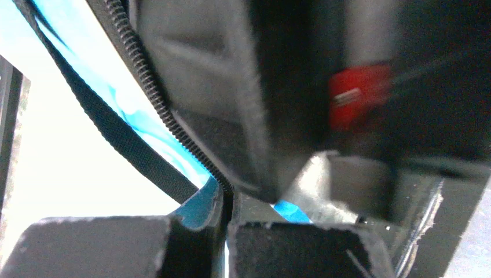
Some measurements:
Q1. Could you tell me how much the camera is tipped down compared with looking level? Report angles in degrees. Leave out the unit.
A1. 83

